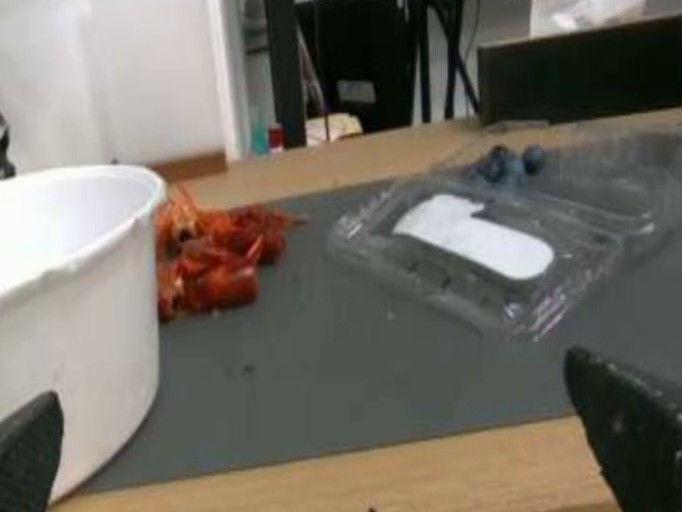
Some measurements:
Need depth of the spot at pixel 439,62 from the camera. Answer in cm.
288.0 centimeters
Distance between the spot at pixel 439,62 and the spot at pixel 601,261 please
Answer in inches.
101.8 inches
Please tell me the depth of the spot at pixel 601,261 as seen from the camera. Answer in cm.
39.3 centimeters
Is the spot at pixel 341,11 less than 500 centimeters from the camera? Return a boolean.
True
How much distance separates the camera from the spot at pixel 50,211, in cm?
40.9 centimeters
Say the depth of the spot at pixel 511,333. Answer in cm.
36.0 centimeters
